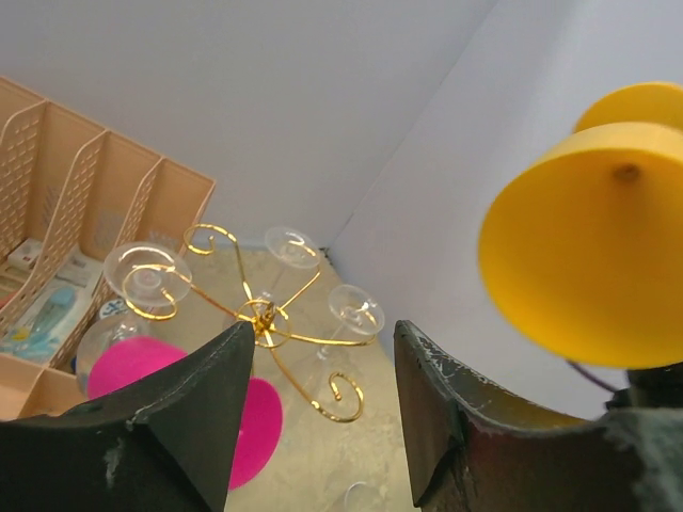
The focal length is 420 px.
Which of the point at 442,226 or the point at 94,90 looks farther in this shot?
the point at 442,226

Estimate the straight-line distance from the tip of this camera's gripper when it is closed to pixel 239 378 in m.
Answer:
0.035

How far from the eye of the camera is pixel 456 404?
0.076m

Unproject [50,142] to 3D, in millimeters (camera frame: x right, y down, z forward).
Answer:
(-423, -168, 586)

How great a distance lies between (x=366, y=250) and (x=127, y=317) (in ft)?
2.501

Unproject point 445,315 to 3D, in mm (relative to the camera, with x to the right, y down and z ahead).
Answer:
(219, 123, 922)

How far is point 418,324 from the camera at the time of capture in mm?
971

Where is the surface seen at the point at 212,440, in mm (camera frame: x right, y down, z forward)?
(-32, 43, 99)

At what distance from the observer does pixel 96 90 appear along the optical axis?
2.046 ft

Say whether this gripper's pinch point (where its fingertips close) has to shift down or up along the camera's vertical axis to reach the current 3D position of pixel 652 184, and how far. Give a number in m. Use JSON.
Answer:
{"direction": "up", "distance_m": 0.047}

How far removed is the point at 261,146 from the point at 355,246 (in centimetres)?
39.9

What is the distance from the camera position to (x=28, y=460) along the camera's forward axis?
45mm

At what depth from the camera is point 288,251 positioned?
465 mm

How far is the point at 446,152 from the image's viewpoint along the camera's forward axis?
0.940 m

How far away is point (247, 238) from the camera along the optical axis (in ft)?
3.338

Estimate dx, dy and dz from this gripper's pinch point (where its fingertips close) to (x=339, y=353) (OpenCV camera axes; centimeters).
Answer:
(-0.7, 17.9, 75.5)

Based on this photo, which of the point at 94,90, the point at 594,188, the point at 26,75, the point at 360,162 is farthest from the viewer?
the point at 360,162

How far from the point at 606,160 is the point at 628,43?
2.512 ft

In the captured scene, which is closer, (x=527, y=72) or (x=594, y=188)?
(x=594, y=188)

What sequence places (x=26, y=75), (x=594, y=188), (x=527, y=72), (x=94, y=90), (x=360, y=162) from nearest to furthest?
(x=594, y=188) < (x=26, y=75) < (x=94, y=90) < (x=527, y=72) < (x=360, y=162)

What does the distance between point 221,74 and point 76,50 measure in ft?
0.683

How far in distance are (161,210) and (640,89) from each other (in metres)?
0.620

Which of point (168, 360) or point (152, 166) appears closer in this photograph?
point (168, 360)

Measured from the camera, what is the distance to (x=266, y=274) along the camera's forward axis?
966 millimetres

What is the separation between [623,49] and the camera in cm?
69.6

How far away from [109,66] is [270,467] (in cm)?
65.3

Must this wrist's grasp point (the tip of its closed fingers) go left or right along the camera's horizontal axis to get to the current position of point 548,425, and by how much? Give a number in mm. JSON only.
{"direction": "right", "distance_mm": 38}
